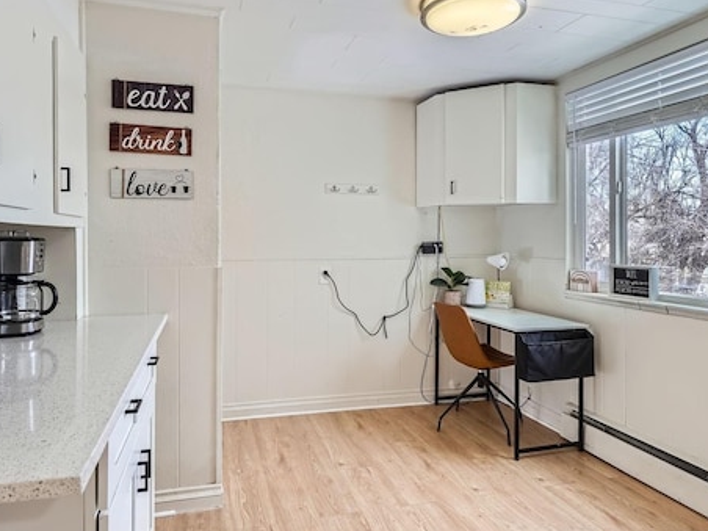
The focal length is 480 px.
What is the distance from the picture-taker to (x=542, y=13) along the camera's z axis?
2.29 metres

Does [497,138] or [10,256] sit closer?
[10,256]

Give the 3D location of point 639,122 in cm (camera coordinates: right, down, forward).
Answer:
(158, -80, 273)

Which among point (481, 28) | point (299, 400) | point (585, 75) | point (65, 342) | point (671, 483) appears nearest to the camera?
point (65, 342)

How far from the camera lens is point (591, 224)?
3.16m

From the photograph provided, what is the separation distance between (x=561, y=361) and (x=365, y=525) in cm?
147

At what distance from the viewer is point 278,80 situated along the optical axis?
10.6ft

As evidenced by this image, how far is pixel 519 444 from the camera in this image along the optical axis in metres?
3.11

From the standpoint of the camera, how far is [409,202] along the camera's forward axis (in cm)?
381

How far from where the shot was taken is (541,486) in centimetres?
268

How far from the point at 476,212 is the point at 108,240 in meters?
2.78

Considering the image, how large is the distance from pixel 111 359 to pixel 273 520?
125 centimetres

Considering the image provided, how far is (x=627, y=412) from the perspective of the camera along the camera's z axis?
2834 millimetres

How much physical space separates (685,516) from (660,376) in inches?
25.1

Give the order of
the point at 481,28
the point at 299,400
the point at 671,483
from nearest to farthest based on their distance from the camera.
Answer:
the point at 481,28, the point at 671,483, the point at 299,400

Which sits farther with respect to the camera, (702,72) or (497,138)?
(497,138)

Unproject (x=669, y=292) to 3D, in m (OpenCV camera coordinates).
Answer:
(1.69, 0.14, 2.70)

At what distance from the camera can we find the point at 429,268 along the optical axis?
12.7 feet

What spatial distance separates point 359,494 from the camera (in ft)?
8.33

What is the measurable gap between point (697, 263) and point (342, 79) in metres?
2.31

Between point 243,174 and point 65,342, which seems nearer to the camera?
point 65,342

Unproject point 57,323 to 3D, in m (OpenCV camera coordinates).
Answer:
(-1.26, 0.24, 2.00)

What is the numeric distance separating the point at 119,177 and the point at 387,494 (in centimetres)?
204
